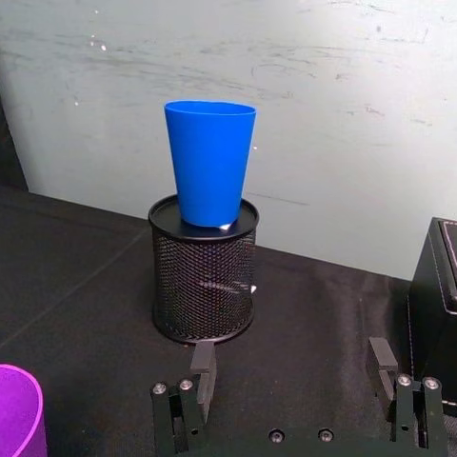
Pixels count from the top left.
Prompt: narrower than 3.4in, the blue cup located at (208, 132)?
a. Yes
b. No
Response: a

Prompt: Could you tell me how long the blue cup located at (208, 132) is in the real world?
a. 1.7in
b. 3.7in
c. 17.4in
d. 8.1in
Response: b

Prompt: How do the blue cup located at (208, 132) and the purple cup located at (1, 395) compare, which is closer to the camera?
a. the blue cup
b. the purple cup
Response: b

